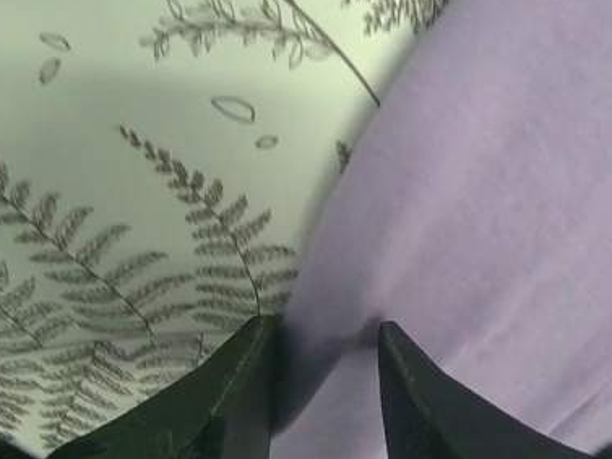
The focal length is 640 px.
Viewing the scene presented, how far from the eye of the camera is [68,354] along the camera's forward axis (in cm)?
14.8

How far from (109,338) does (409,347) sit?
7.1 cm

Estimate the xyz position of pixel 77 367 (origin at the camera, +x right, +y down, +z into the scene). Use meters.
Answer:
(-0.054, 0.032, 0.150)

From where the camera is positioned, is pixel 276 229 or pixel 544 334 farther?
pixel 544 334

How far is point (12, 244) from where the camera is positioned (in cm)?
13.3

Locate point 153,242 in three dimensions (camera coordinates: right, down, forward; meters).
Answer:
(-0.032, 0.003, 0.137)

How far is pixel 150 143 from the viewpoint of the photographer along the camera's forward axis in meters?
0.13

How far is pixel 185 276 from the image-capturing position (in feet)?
0.47

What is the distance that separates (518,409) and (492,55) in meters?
0.10

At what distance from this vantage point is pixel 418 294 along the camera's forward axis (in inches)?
5.84

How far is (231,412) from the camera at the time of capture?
0.09 m

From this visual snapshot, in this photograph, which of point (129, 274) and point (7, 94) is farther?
point (129, 274)

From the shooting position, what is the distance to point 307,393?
6.15 inches

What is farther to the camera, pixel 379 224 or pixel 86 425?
pixel 86 425

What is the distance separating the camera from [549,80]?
0.13 m

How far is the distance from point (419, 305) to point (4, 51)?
101 mm

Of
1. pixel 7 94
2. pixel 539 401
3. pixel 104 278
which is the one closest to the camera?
pixel 7 94

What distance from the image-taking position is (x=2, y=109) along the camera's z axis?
12.1 cm

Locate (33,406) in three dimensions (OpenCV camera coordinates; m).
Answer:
(-0.066, 0.043, 0.154)

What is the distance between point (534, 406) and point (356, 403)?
5.1 centimetres

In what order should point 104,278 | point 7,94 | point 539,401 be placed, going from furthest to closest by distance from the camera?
point 539,401, point 104,278, point 7,94

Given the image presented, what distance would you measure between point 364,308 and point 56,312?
69mm

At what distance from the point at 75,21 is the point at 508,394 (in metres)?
0.14
